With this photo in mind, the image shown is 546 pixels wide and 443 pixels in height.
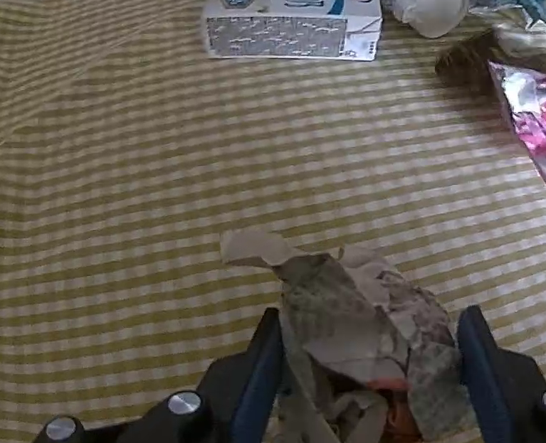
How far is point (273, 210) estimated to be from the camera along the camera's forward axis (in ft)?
0.722

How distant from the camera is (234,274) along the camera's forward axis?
0.206m

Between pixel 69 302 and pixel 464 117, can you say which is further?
pixel 464 117

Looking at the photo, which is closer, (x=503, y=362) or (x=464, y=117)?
(x=503, y=362)

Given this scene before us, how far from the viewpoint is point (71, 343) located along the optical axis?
194 millimetres

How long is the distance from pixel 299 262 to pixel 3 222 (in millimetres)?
197

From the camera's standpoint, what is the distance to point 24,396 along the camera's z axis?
182 mm

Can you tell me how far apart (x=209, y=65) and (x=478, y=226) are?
19.1 cm

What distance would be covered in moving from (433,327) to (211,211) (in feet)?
0.464

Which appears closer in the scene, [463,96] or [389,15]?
[463,96]

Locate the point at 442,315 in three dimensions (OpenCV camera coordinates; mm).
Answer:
(44, 25, 107)

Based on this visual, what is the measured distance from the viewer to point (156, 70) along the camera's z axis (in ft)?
0.886

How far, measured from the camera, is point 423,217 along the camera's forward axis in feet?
0.699

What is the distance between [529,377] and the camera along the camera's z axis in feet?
0.248

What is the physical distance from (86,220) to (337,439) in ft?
0.586

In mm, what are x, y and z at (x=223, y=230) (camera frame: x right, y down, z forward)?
(-24, 4, 217)

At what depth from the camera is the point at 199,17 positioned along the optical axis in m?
0.294

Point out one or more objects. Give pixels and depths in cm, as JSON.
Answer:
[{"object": "paper wad", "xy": [364, 351], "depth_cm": 10.3}]
